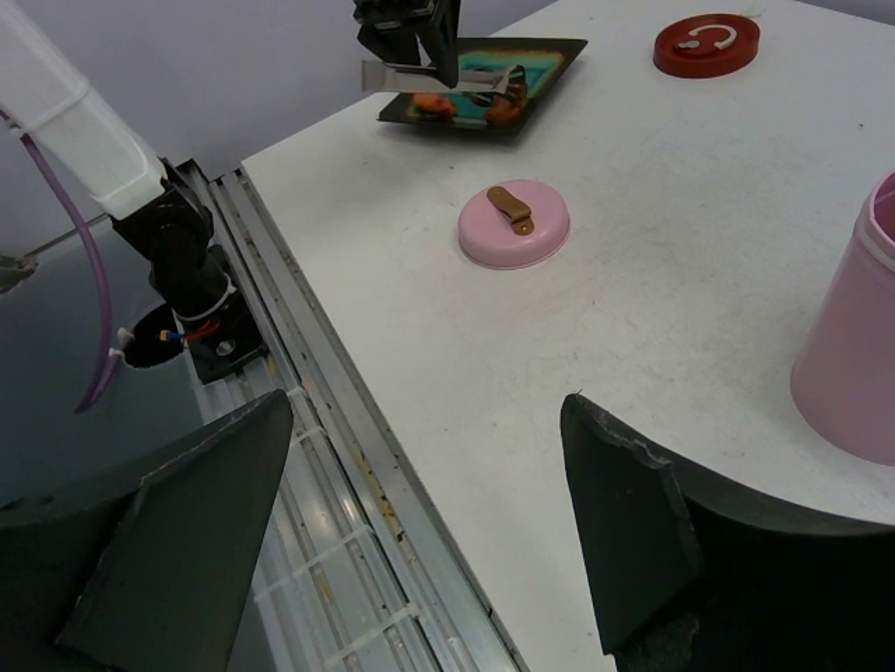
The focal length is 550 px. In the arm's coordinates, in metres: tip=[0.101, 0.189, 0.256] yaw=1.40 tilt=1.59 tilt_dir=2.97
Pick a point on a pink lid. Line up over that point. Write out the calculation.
Pink lid: at (492, 244)
Going straight down, the gripper lands at: (529, 624)
Offset right in the image ≈ -0.003 m
Offset up in the image ≈ 0.315 m
Image right, in the arm's axes = (cos(yaw), sin(yaw)) = (cos(1.40), sin(1.40)) = (0.170, 0.985)
Image up, in the arm's axes = (-sin(yaw), cos(yaw)) = (-0.985, 0.170)
Move = offset right * image right + offset up * image up = -0.003 * (0.170, 0.985) + 0.315 * (-0.985, 0.170) = (-0.311, 0.051) m
Target = tip + move = (0.101, 0.189) + (-0.311, 0.051) = (-0.210, 0.240) m
Length of the move = sqrt((-0.311)^2 + 0.051^2) = 0.315 m
Lined up to begin with (within 0.02 m)? 0.315 >= 0.02, so no
